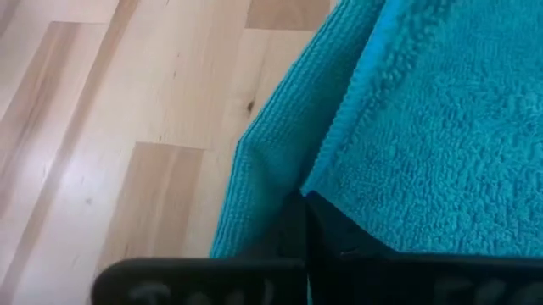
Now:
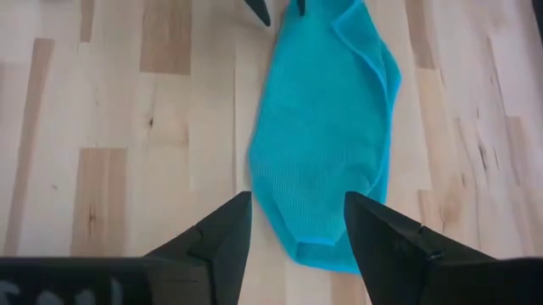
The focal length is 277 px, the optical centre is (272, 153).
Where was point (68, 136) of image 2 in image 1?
[126, 122]
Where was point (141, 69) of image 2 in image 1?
[247, 26]
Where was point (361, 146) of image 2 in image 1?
out of view
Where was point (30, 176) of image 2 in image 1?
[64, 178]
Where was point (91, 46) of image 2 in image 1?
out of view
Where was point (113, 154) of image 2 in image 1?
[181, 156]
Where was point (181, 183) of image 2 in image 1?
hidden
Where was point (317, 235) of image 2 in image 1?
out of view
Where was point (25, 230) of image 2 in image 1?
[32, 267]
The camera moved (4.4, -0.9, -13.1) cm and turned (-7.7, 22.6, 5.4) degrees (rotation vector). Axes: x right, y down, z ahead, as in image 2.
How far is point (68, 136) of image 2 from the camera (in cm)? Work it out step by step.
Same point in image 1: (126, 122)
Lens distortion: small
Without the rotation = (126, 122) rotated by (7.7, -22.6, -5.4) degrees = (-77, 89)
Shift in x = -77 - 68 = -145 px
Pixels from centre = -77 - 272 = -349 px
Depth = (focal length * move right - pixels from centre * move ahead) / shift = (277 * 4.4 - (-349) * (-13.1)) / (-145) = (1218.8 - 4571.9) / (-145) = -3353.1 / (-145) = 23.1 cm
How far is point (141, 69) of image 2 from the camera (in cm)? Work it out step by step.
Same point in image 1: (247, 26)
Lens distortion: small
Without the rotation = (247, 26) rotated by (7.7, -22.6, -5.4) degrees = (101, -36)
Shift in y = -36 - 69 = -105 px
Pixels from centre = -36 - 153 = -189 px
Depth = (focal length * move down - pixels from centre * move ahead) / shift = (277 * (-0.9) - (-189) * (-13.1)) / (-105) = (-249.3 - 2475.9) / (-105) = -2725.2 / (-105) = 26.0 cm
